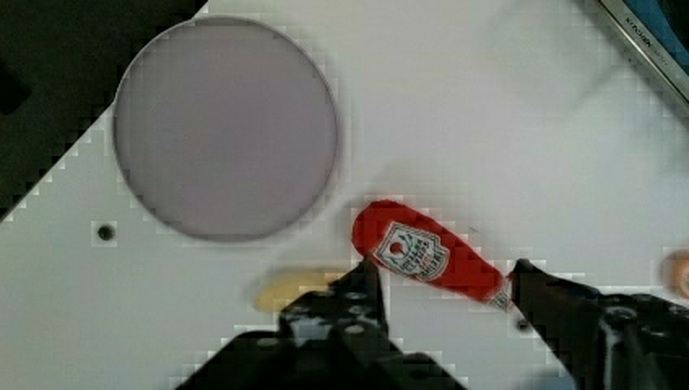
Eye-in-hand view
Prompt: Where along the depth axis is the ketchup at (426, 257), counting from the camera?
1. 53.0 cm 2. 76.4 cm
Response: 1

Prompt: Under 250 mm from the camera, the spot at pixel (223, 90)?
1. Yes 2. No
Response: 2

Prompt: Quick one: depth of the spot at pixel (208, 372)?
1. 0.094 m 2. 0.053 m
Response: 1

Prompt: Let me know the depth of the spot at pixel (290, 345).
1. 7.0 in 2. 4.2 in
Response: 2

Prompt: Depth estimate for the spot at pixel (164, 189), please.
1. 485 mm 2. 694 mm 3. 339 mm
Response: 1

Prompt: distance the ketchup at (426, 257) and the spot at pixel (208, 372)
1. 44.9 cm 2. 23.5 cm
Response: 1

